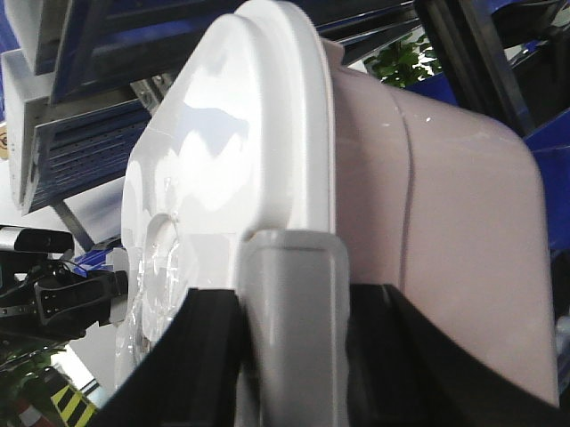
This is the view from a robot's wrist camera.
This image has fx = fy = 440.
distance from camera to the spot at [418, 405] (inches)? 2.8
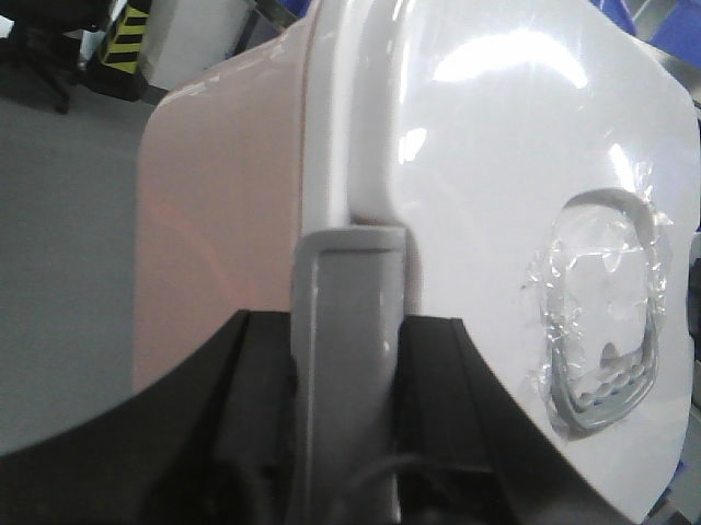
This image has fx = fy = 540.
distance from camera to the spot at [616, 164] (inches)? 9.6
